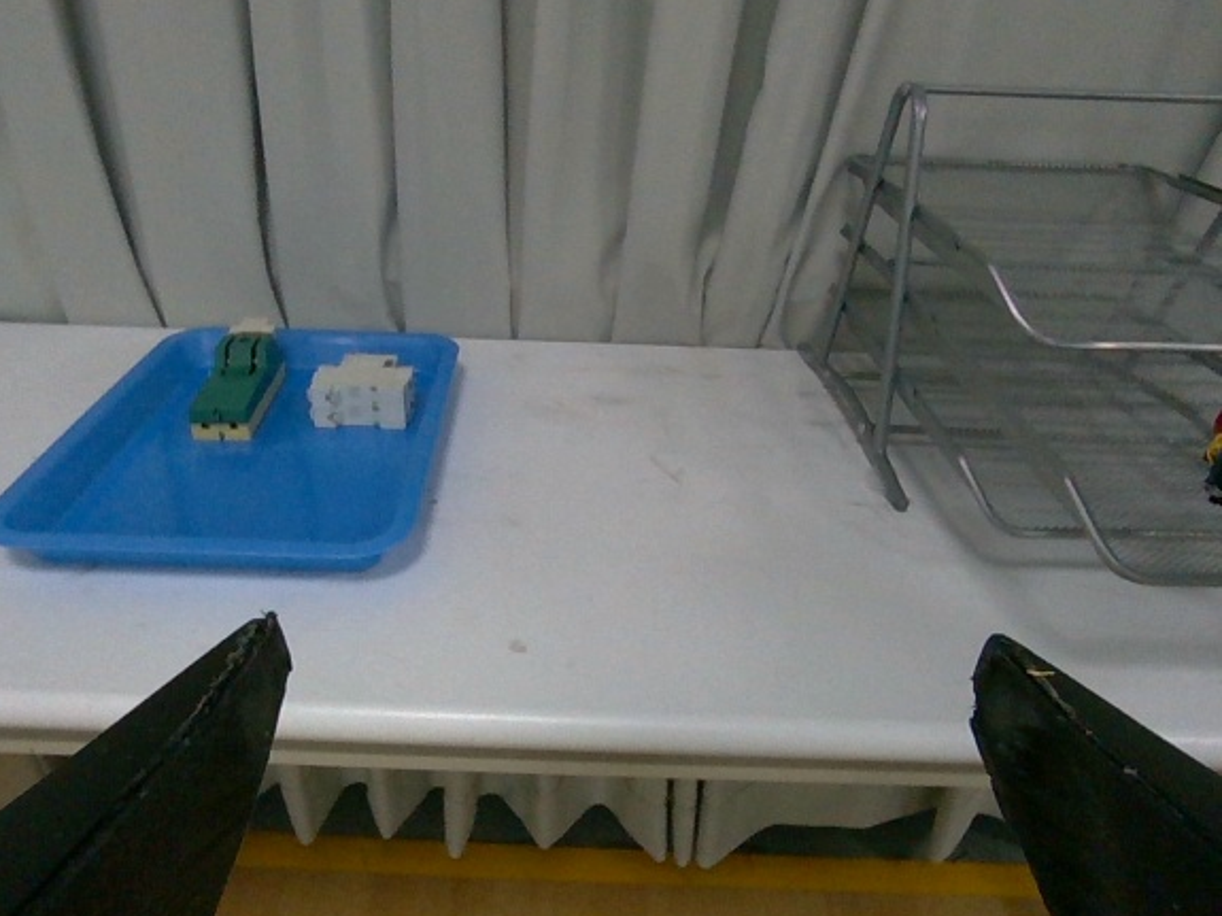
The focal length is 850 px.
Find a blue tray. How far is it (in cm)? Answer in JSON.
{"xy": [128, 489], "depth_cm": 59.5}
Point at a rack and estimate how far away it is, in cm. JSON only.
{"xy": [1036, 328], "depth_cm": 47.1}
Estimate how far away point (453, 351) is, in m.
0.73
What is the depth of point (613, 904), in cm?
111.7
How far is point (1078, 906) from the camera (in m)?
0.08
